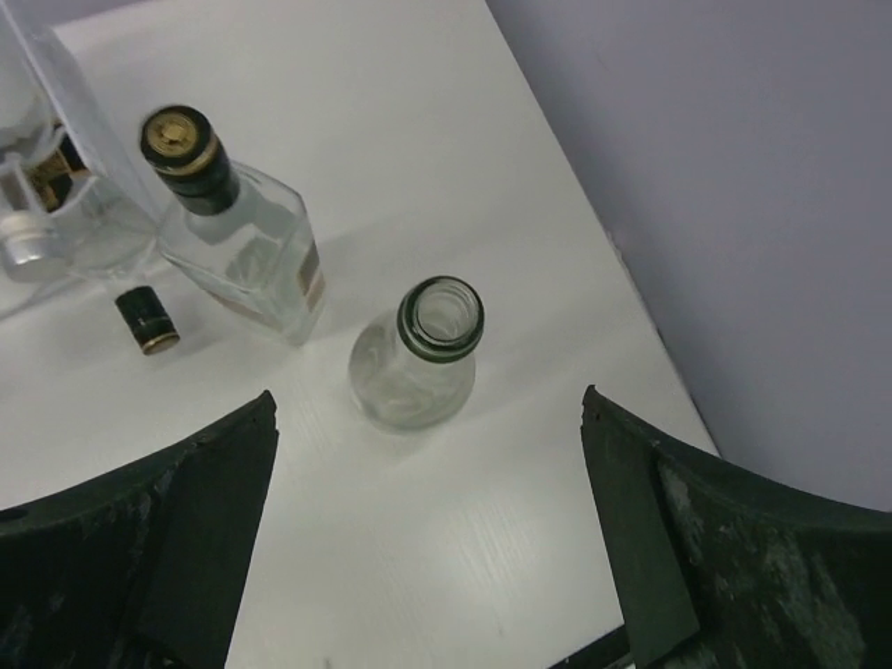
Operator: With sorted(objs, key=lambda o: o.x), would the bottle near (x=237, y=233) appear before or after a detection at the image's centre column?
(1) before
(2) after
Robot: (1)
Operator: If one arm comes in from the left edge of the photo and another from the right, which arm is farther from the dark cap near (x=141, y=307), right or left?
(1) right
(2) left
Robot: (1)
